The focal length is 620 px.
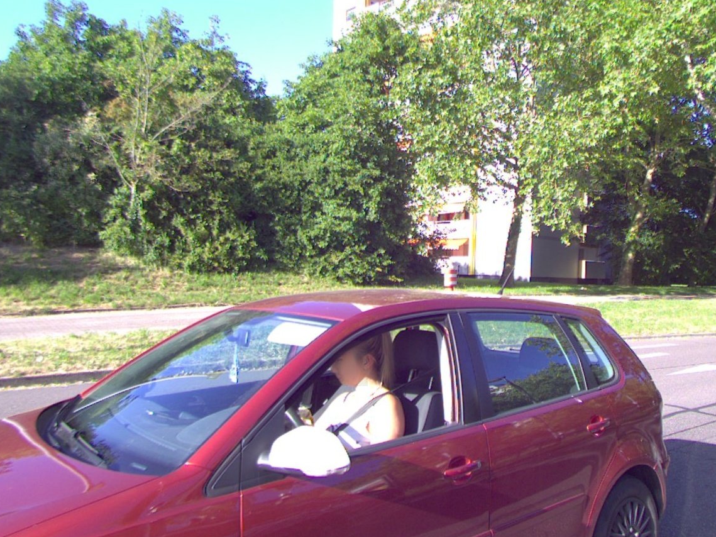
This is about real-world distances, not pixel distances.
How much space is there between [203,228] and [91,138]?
4785 millimetres

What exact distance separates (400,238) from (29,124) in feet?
43.8

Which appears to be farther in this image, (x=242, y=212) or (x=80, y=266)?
(x=242, y=212)

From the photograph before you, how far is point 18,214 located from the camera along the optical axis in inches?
734

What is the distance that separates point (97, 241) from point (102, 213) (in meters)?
0.88

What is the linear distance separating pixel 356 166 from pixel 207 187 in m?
5.27

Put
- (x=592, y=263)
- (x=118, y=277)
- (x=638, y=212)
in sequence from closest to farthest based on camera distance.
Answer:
(x=118, y=277) < (x=638, y=212) < (x=592, y=263)

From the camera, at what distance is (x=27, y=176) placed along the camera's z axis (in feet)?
64.9

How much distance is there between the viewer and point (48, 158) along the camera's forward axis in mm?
19989

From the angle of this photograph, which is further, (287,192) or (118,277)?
(287,192)

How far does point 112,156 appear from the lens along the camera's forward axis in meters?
19.7

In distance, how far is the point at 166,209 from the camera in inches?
794

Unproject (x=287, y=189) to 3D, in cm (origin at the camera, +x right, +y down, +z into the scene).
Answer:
(-249, -269, 2246)

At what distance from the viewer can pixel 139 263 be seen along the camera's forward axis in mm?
19290

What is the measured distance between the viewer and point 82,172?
2032cm

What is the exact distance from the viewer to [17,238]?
63.3 ft

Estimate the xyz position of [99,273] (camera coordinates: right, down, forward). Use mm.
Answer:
(-7299, 143, 18224)

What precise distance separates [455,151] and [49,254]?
13209 millimetres

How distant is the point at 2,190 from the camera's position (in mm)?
19216

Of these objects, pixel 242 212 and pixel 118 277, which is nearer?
pixel 118 277

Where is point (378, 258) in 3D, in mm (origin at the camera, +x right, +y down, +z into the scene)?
(751, -335, 22668)

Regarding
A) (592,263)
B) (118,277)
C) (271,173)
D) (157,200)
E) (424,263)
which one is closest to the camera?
(118,277)

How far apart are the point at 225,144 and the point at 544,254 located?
1128 inches
